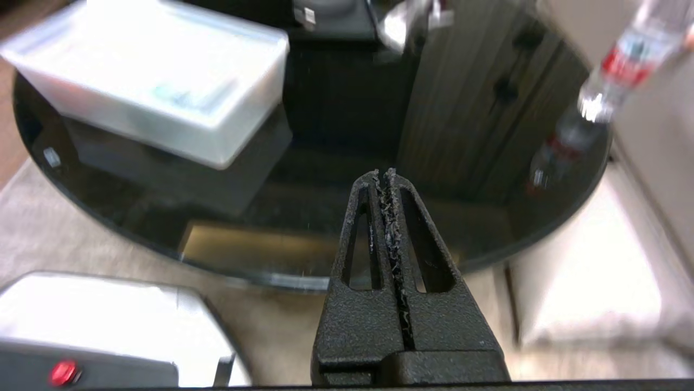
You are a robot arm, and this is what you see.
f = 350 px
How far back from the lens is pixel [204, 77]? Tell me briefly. About 17.4 inches.
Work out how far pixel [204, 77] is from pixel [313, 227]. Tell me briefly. Somewhere around 9.4 inches.
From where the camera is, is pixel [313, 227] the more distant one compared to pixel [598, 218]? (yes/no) no
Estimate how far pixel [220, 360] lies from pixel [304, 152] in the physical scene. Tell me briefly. That's roughly 11.4 inches.
